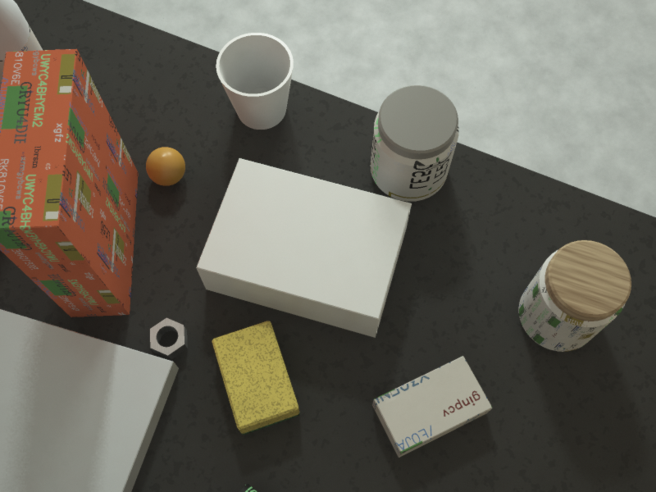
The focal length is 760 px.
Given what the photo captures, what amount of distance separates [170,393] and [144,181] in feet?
0.748

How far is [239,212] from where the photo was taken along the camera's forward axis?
0.716 metres

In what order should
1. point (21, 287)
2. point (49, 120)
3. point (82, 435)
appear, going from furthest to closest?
point (21, 287) > point (82, 435) > point (49, 120)

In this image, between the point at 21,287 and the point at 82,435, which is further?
the point at 21,287

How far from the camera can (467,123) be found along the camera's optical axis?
1.612 m

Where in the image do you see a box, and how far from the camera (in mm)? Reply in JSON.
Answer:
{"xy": [431, 406], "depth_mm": 676}

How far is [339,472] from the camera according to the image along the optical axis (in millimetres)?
682

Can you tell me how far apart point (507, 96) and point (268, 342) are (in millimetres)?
1119

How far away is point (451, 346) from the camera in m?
0.727

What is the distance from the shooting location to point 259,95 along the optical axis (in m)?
0.744

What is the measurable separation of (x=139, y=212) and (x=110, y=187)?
96 mm

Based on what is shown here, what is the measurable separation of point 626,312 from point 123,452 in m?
0.490

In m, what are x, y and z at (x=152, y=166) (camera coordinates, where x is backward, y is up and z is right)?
(-0.765, 0.080, -0.177)

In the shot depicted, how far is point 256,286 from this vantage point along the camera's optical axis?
69.4 cm

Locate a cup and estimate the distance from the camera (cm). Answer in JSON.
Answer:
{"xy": [255, 75], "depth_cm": 82.0}

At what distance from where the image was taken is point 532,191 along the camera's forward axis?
2.594ft

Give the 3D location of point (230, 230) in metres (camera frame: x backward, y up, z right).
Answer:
(-0.709, 0.014, -0.092)

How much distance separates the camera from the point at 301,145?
2.669 ft

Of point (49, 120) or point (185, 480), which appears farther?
point (185, 480)
